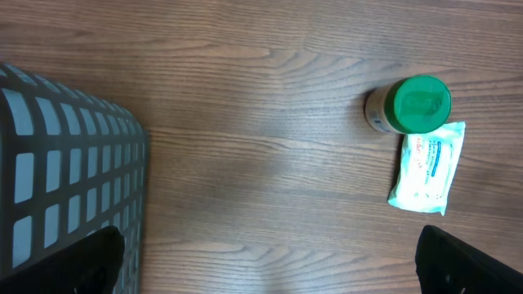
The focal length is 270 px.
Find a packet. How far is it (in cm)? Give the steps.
Position in the image: (431, 149)
Endpoints: (401, 157), (454, 171)
Apparent span = sqrt((454 - 401)^2 + (171 - 157)^2) = 55 px
True span: about 7.3 cm
Distance = focal length * true span / apparent span = 270 * 7.3 / 55 = 35.8 cm
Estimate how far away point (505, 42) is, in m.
0.370
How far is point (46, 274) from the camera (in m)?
0.063
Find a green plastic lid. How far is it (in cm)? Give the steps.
Position in the image: (418, 100)
Endpoints: (416, 76), (419, 132)
Apparent span = sqrt((419 - 416)^2 + (132 - 76)^2) = 56 px
True span: about 6.2 cm
Distance = focal length * true span / apparent span = 270 * 6.2 / 56 = 29.9 cm
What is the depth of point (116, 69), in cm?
37.3
